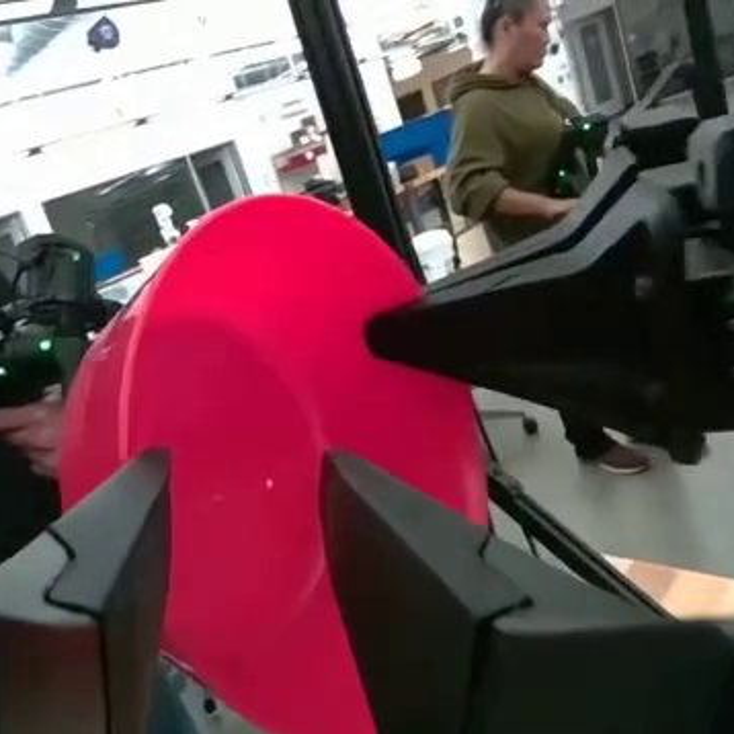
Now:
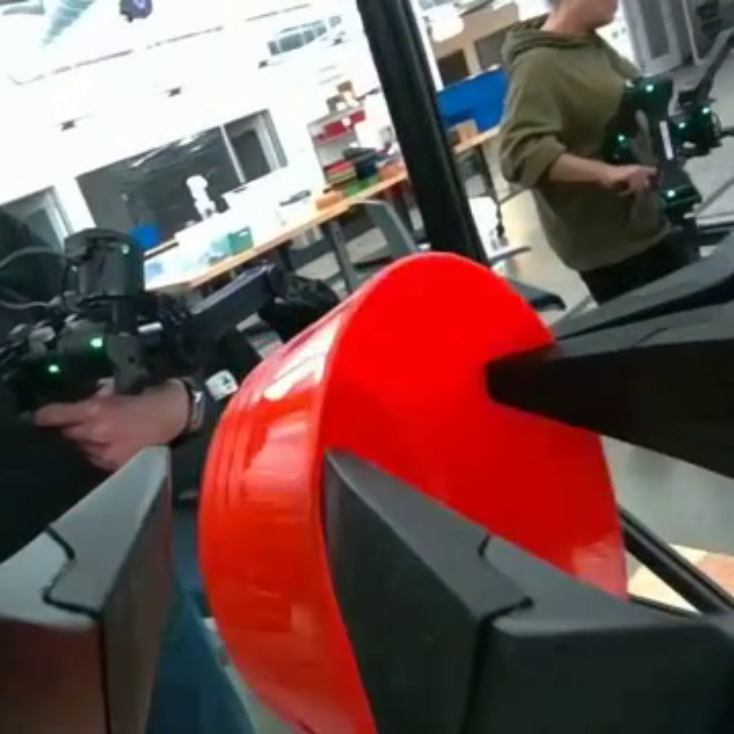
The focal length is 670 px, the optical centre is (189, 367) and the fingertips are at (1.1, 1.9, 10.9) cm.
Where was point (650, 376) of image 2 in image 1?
[504, 320]
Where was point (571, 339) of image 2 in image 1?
[440, 292]
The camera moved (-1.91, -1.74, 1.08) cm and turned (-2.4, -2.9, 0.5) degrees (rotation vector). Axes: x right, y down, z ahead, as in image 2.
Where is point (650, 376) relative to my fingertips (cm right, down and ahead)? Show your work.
In image 1: (504, 320)
Lens distortion: small
Without the rotation = (504, 320) rotated by (2.4, 2.9, -0.5) degrees = (547, 287)
Shift in x = 547 − 650 = -103 px
Pixels from centre = 547 − 189 = 358 px
Depth = (focal length × move right − pixels from centre × move ahead) / shift = (670 × (-1.91) − 358 × 1.08) / (-103) = (-1279.7 − 386.64) / (-103) = -1666.34 / (-103) = 16.2 cm
Right of the camera ≈ 11.3 cm
Down from the camera ≈ 0.2 cm
From the fingertips = (right, down, depth) − fingertips = (11.3, 0.2, 16.2) − (1.1, 1.9, 10.9) = (10.2, -1.7, 5.3) cm
Between the fingers? no
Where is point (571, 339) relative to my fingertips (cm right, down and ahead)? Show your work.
In image 1: (440, 292)
Lens distortion: small
Without the rotation = (440, 292) rotated by (2.4, 2.9, -0.5) degrees = (480, 259)
Shift in x = 480 − 571 = -91 px
Pixels from centre = 480 − 189 = 291 px
Depth = (focal length × move right − pixels from centre × move ahead) / shift = (670 × (-1.91) − 291 × 1.08) / (-91) = (-1279.7 − 314.28) / (-91) = -1593.98 / (-91) = 17.5 cm
Right of the camera = (x − centre x) × depth / focal length = (571 − 189) × 17.5 / 670 = 10.0 cm
Down from the camera = (y − centre y) × depth / focal length = (339 − 367) × 17.5 / 670 = -0.7 cm
From the fingertips = (right, down, depth) − fingertips = (10.0, -0.7, 17.5) − (1.1, 1.9, 10.9) = (8.9, -2.6, 6.6) cm
Between the fingers? no
